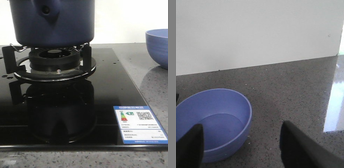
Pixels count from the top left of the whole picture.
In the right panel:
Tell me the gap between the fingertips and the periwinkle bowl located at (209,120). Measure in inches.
Roughly 11.3 inches
